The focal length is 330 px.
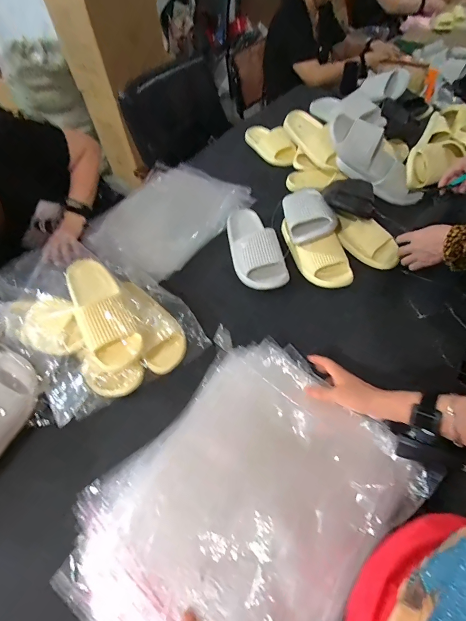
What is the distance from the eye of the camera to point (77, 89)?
220.6 centimetres

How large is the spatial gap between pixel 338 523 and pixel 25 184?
3.456 ft

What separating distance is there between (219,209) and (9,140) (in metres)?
0.562

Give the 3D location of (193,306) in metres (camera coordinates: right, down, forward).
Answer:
(-0.093, -0.011, 0.790)

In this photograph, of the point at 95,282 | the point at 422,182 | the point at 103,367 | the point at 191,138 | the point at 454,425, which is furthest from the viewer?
the point at 191,138

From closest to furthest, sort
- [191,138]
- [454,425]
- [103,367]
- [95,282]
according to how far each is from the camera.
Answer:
[454,425], [103,367], [95,282], [191,138]

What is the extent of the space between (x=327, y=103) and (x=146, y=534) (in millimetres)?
1202

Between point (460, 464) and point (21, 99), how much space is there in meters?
2.960

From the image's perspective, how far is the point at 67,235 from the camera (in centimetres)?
91.2

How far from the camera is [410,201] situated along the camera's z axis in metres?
0.924

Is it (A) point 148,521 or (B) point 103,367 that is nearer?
(A) point 148,521

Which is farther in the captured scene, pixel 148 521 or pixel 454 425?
pixel 148 521

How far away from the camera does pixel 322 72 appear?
1.601 meters

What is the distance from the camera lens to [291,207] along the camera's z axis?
0.811m

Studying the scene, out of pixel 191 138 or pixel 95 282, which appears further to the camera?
pixel 191 138

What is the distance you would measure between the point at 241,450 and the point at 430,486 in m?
0.266

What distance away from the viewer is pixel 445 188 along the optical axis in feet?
2.642

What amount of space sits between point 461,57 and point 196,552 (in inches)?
97.41

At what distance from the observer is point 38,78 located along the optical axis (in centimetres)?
210.3

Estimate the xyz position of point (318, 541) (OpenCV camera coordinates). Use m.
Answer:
(0.111, 0.300, 0.433)

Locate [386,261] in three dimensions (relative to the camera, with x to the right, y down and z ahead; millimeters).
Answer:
(371, -119, 805)

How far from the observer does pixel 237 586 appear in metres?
0.416

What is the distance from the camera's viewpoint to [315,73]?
5.351 ft
